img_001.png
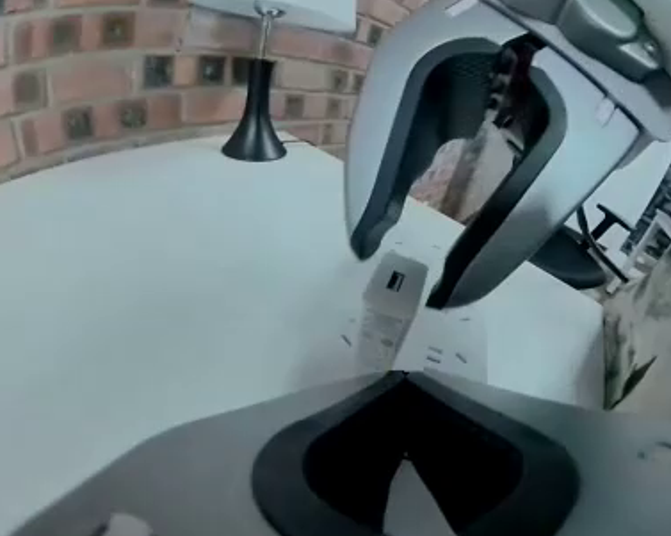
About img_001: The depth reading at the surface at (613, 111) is 7 centimetres.
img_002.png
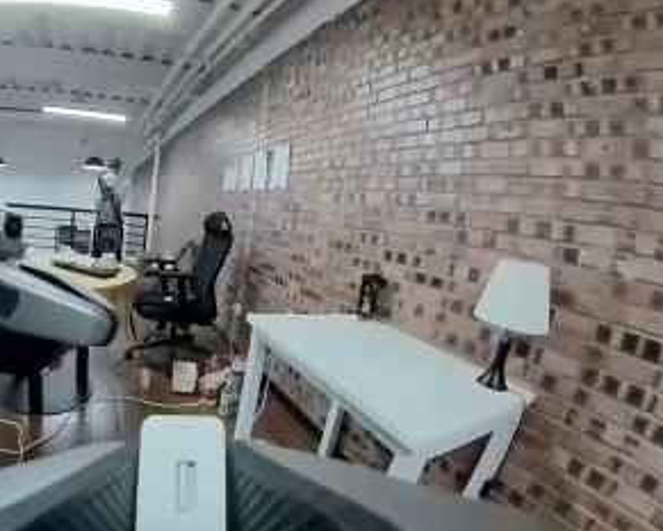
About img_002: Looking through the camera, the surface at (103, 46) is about 293 centimetres away.
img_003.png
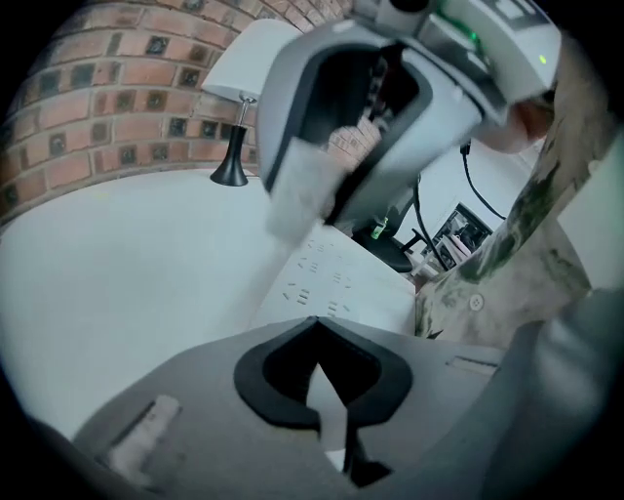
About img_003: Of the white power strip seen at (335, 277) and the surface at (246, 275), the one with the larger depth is the white power strip seen at (335, 277).
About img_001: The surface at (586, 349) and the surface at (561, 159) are 18 centimetres apart.
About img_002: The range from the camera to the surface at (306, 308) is 195 centimetres.
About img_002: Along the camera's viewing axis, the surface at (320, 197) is 192 centimetres out.
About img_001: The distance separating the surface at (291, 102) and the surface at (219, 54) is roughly 16 centimetres.
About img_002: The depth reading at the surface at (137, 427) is 140 centimetres.
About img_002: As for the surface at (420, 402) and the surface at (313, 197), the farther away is the surface at (313, 197).
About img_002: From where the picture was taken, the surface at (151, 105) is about 398 centimetres away.
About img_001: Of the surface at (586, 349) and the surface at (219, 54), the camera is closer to the surface at (586, 349).
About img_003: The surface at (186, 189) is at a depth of 22 centimetres.
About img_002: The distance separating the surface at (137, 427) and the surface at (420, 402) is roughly 135 centimetres.
